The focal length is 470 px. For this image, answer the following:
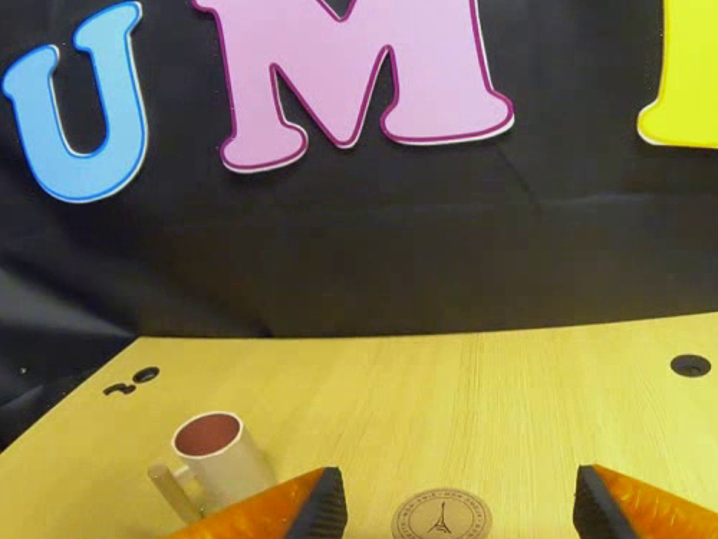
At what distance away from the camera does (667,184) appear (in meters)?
0.468

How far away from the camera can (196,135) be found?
0.562 m

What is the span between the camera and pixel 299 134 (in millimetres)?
538

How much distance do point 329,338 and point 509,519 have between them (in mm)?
464

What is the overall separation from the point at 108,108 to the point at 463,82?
18.99 inches

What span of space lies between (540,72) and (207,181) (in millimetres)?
448

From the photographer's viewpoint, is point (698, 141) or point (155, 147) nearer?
point (698, 141)

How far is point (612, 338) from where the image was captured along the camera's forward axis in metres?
0.562

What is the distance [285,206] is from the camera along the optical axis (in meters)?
0.603

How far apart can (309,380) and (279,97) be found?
0.424m

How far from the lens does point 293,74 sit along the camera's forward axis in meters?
0.498

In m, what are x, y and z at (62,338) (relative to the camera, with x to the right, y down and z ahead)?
(-0.613, 0.151, 0.793)

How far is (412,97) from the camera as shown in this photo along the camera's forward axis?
19.35 inches

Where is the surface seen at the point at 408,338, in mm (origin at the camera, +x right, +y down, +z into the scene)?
(74, 119, 695)

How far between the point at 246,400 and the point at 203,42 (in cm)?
53.2

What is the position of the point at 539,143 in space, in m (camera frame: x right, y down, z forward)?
(0.205, -0.169, 0.490)

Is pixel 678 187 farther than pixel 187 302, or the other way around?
pixel 187 302

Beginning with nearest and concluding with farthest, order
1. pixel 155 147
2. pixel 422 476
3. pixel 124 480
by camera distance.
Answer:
pixel 422 476 → pixel 124 480 → pixel 155 147

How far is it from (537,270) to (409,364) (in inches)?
8.94

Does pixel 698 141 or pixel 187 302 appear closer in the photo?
pixel 698 141

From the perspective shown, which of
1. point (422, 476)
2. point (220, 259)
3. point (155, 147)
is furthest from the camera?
point (220, 259)

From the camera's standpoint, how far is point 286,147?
54.9 centimetres

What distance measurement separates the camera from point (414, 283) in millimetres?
635
